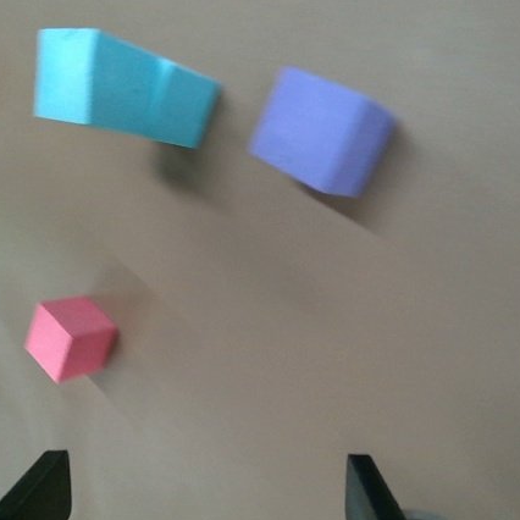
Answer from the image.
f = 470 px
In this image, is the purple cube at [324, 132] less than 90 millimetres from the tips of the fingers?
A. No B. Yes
A
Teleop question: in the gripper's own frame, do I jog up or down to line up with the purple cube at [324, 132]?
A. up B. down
A
